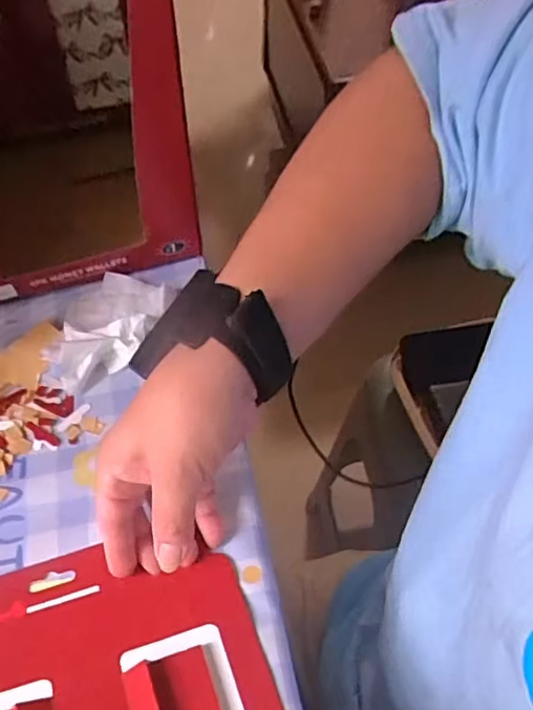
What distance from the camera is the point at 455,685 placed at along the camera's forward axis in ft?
1.031

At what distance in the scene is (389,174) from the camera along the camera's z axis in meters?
0.329

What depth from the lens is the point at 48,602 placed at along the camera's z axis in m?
0.320

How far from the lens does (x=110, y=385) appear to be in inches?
16.97

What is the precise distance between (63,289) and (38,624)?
281 mm

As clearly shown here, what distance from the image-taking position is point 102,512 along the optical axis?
0.990 feet

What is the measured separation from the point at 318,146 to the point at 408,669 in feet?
1.005

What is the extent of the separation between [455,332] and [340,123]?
1.738 ft

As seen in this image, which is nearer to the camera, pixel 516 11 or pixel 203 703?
pixel 203 703

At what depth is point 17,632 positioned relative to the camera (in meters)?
0.305

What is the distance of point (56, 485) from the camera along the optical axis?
14.63 inches

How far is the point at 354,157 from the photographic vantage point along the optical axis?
1.069ft

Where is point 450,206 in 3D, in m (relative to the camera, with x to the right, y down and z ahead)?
(0.095, -0.073, 0.356)

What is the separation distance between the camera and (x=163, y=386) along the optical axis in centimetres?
27.9

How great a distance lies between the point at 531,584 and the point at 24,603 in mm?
269

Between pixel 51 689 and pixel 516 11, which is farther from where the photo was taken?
pixel 516 11

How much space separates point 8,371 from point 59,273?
0.301ft

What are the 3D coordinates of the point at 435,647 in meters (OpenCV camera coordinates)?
(0.101, 0.174, 0.335)

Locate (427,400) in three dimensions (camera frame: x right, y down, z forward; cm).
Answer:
(19.9, 6.6, 78.3)

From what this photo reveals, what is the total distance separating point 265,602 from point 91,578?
4.20 inches
